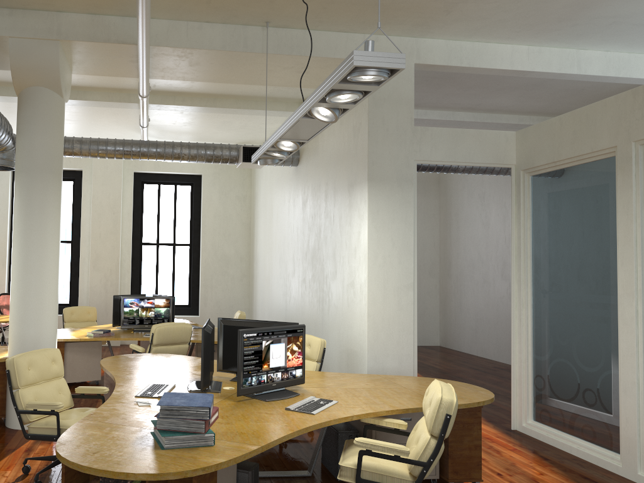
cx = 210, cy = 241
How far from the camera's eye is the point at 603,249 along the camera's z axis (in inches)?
208

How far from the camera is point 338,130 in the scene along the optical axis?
721cm

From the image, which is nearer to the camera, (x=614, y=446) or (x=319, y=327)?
(x=614, y=446)

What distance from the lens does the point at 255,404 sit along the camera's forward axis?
4.21 metres

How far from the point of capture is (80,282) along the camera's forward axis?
12.6 meters

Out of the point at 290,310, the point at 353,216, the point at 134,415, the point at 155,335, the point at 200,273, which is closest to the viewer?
the point at 134,415

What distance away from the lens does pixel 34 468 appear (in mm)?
4825

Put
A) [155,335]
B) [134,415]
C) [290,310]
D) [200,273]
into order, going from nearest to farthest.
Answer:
1. [134,415]
2. [155,335]
3. [290,310]
4. [200,273]

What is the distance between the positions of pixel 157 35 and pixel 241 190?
286 inches

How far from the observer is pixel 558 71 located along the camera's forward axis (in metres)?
6.56

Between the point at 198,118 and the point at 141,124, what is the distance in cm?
147

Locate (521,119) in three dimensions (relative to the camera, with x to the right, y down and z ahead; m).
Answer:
(5.24, -2.06, 9.39)

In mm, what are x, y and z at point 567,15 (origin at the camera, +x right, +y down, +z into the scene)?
(3683, -2333, 5754)

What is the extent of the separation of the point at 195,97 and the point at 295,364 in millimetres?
5317

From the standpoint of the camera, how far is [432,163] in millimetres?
6335

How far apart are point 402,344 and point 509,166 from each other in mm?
2421

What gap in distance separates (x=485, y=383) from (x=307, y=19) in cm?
646

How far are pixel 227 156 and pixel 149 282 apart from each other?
12020 mm

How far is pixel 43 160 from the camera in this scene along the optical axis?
6108 mm

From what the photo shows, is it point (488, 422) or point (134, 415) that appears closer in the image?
point (134, 415)

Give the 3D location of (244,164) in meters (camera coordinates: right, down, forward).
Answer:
(0.53, -1.22, 8.80)

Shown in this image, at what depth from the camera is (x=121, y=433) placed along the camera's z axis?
3.40 metres

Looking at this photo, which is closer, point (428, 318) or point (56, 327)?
point (56, 327)
